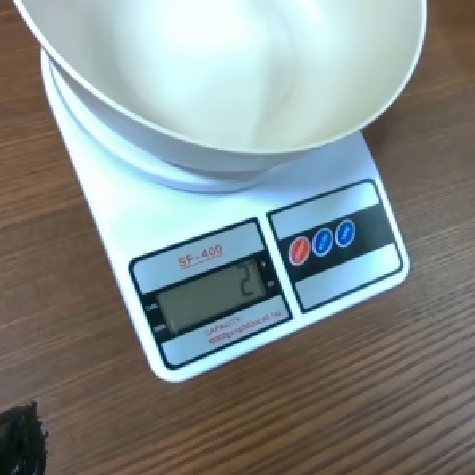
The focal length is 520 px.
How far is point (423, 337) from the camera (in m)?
0.31
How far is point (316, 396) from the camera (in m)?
0.28
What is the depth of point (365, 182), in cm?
29.0
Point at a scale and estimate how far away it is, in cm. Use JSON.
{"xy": [251, 252], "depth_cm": 26.2}
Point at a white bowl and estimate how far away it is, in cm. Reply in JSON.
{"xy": [236, 64], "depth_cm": 26.1}
